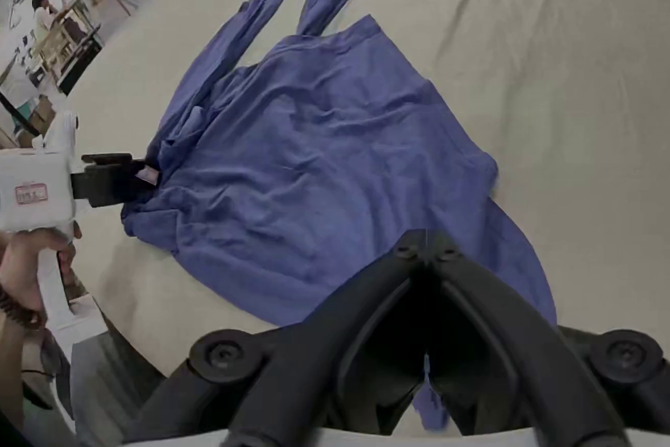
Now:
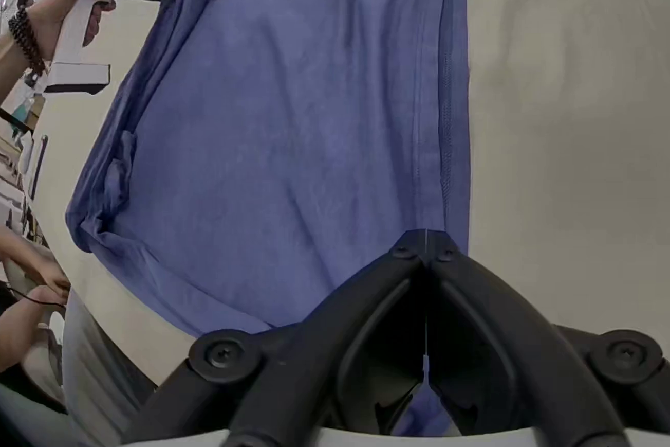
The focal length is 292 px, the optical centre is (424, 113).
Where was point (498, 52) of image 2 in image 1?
[500, 126]
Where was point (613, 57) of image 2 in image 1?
[593, 129]
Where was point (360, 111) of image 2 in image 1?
[389, 169]
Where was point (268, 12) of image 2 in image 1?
[304, 72]
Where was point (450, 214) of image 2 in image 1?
[459, 252]
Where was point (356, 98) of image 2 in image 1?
[386, 158]
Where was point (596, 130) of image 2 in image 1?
[574, 189]
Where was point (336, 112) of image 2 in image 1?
[369, 169]
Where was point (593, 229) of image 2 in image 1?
[569, 265]
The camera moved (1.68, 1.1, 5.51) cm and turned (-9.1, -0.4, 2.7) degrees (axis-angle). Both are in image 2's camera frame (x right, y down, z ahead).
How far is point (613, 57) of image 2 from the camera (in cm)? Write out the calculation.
Match in image 1: (593, 129)
Lens distortion: too large to triangulate
Estimated depth ~ 19.3 cm
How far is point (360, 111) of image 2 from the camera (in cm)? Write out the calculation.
Match in image 1: (389, 169)
Lens distortion: small
Corrected for the turn = (389, 169) rotated by (9.1, 0.4, -2.7) degrees = (393, 123)
Disparity in x = 393 - 360 = 33 px
Pixels from centre = 393 - 424 = -31 px
Depth = (focal length * move right - pixels from centre * move ahead) / disparity = (292 * 1.68 - (-31) * 5.51) / 33 = (490.56 - (-170.81)) / 33 = 661.37 / 33 = 20.0 cm
